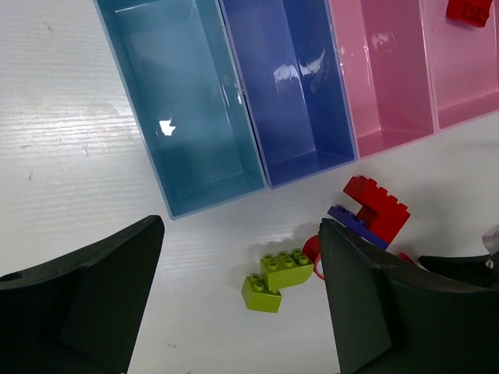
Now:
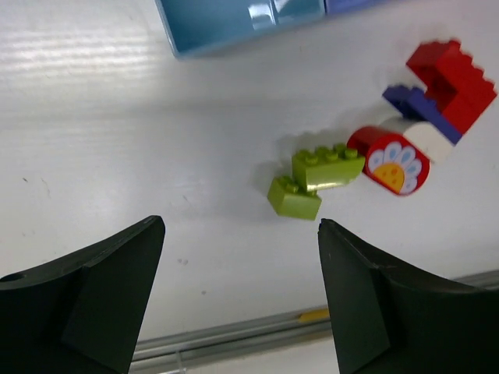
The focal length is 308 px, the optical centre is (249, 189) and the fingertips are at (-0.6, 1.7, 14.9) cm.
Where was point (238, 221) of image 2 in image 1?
[217, 312]
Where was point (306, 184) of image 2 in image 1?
[268, 284]
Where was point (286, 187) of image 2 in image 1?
[254, 285]
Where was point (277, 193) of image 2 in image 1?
[247, 290]
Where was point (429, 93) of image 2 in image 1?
[359, 213]
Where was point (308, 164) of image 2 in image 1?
[270, 268]
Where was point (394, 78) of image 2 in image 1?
[336, 200]
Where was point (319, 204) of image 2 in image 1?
[280, 300]
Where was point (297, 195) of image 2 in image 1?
[262, 293]
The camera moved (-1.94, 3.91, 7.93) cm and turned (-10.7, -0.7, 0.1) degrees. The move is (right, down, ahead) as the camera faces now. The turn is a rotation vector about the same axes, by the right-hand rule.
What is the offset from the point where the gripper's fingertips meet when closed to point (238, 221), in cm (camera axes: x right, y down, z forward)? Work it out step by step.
Same point in image 1: (217, 312)
Lens distortion: small
Corrected for the turn = (217, 312) rotated by (10.7, 0.7, -0.1) degrees = (223, 249)
Shift in y = 249 - 221 = 28 px
Pixels from centre = 249 - 189 = 60 px
Depth = (focal length · move down - pixels from centre · move ahead) / shift = (308 · 3.91 - 60 · 7.93) / 28 = (1204.28 - 475.8) / 28 = 728.48 / 28 = 26.0 cm
Right of the camera = (x - centre x) · depth / focal length = (238 - 249) · 26.0 / 308 = -0.9 cm
Down from the camera = (y - centre y) · depth / focal length = (221 - 189) · 26.0 / 308 = 2.7 cm
From the fingertips = (right, down, depth) - fingertips = (-0.9, 2.7, 26.0) - (-0.6, 1.7, 14.9) = (-0.3, 1.0, 11.1) cm
Would the fingertips close on that exact spot? no
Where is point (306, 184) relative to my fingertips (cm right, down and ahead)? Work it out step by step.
Same point in image 1: (268, 284)
Lens distortion: small
Corrected for the turn = (268, 284) rotated by (10.7, 0.7, -0.1) degrees = (271, 224)
Shift in y = 224 - 184 = 40 px
Pixels from centre = 224 - 189 = 35 px
Depth = (focal length · move down - pixels from centre · move ahead) / shift = (308 · 3.91 - 35 · 7.93) / 40 = (1204.28 - 277.55) / 40 = 926.73 / 40 = 23.2 cm
Right of the camera = (x - centre x) · depth / focal length = (306 - 249) · 23.2 / 308 = 4.3 cm
Down from the camera = (y - centre y) · depth / focal length = (184 - 189) · 23.2 / 308 = -0.4 cm
From the fingertips = (right, down, depth) - fingertips = (4.3, -0.4, 23.2) - (-0.6, 1.7, 14.9) = (4.9, -2.1, 8.3) cm
Would the fingertips close on that exact spot? no
